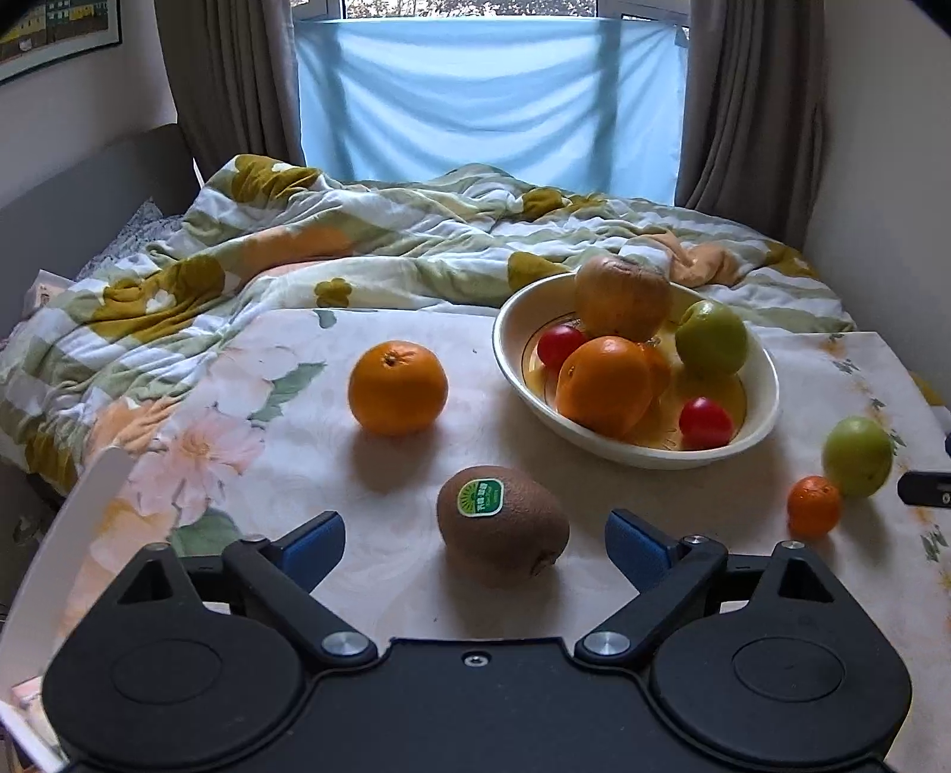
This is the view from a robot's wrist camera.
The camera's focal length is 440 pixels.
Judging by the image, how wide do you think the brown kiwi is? approximately 5.1 centimetres
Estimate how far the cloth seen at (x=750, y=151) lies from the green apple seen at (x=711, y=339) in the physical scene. approximately 126.5 centimetres
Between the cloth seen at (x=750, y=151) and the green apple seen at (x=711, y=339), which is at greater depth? the cloth
